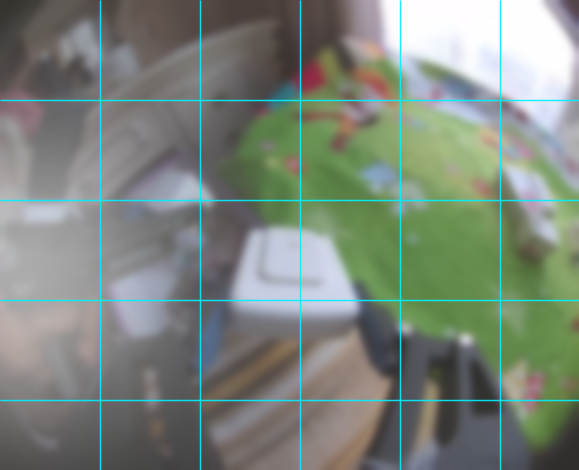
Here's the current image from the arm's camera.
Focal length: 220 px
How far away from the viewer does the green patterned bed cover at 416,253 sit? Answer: 8.3 inches
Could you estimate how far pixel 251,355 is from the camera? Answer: 5.3 inches
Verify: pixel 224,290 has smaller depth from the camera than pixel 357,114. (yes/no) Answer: Yes
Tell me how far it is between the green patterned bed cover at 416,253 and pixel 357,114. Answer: 11.3 inches
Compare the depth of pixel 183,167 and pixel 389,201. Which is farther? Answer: Pixel 183,167
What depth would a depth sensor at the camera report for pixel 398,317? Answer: 7.0 inches
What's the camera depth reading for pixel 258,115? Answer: 13.5 inches
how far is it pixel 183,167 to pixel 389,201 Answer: 15.4 inches
